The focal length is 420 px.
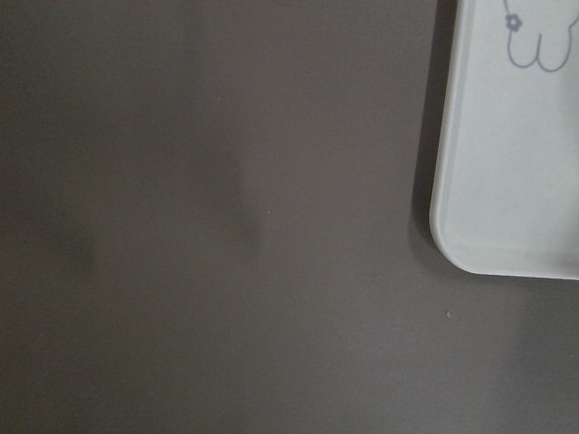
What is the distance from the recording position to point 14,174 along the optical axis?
0.202 meters

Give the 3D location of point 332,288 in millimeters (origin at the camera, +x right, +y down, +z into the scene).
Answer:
(24, 40, 242)

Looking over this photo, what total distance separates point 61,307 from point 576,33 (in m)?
0.329

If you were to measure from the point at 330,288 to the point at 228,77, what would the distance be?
0.420 feet

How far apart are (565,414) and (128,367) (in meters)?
0.290

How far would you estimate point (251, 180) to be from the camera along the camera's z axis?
224mm

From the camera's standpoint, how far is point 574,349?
0.282 meters

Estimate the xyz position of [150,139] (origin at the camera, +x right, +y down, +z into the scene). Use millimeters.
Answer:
(-70, -40, 212)

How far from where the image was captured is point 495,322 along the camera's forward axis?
26.7 centimetres

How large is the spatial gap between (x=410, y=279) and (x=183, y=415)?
0.152 meters

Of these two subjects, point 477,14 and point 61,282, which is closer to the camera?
point 61,282

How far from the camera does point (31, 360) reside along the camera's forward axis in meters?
0.216

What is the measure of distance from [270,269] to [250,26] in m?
0.128

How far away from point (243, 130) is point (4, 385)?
18.0cm

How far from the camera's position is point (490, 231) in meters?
0.255

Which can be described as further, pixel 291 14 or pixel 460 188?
pixel 460 188

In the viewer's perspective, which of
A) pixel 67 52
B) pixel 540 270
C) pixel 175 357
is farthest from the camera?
pixel 540 270

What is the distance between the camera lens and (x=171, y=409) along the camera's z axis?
23.4cm

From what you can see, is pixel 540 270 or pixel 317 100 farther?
pixel 540 270

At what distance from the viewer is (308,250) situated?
236mm

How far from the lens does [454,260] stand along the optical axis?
240 mm

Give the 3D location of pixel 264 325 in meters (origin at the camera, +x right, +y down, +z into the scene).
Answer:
(-0.014, 0.060, 0.237)

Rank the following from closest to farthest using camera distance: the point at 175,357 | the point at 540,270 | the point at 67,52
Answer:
the point at 67,52, the point at 175,357, the point at 540,270
